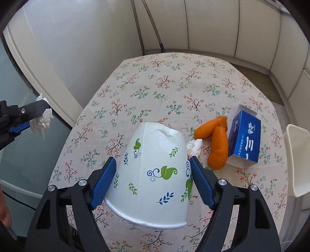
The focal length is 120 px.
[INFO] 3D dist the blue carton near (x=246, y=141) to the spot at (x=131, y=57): 879 mm
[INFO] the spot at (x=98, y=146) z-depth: 265 mm
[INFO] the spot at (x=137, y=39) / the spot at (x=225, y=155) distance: 987 mm
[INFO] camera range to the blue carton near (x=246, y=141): 165 mm
